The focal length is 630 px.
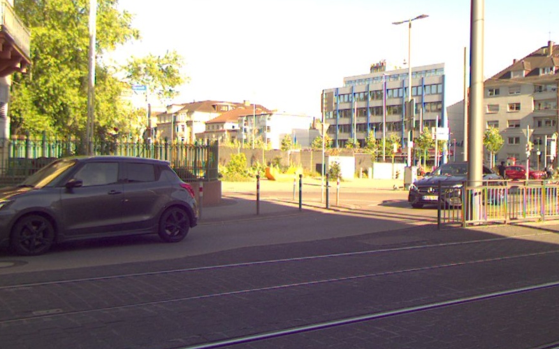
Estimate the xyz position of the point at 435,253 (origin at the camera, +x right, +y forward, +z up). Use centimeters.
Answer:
(228, 914, -110)

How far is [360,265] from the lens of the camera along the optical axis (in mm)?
8060

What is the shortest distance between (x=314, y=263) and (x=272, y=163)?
151ft

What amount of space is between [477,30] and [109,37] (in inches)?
1676

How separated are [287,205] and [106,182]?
8027 millimetres

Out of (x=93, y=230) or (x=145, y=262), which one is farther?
(x=93, y=230)

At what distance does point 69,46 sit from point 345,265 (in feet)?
174

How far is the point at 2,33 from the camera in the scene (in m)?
16.9

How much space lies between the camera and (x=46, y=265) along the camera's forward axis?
309 inches

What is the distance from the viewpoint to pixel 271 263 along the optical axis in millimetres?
8166

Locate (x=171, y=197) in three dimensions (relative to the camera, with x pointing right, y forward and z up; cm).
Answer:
(-190, 1104, -37)

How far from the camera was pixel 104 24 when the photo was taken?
170 feet

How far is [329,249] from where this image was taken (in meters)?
9.35

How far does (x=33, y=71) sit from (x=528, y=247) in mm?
54785

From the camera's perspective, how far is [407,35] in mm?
33369

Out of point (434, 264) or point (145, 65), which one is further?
point (145, 65)

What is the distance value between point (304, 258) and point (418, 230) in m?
3.84

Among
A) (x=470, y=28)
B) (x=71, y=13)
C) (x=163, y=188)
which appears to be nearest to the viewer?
(x=163, y=188)

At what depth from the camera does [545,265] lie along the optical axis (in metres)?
8.05

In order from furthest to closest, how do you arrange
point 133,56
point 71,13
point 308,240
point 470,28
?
point 133,56
point 71,13
point 470,28
point 308,240

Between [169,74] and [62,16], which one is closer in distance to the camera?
[62,16]

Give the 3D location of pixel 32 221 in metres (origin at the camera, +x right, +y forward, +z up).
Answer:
(-3.68, 9.44, -0.67)

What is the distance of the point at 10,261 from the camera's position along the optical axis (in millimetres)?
8462
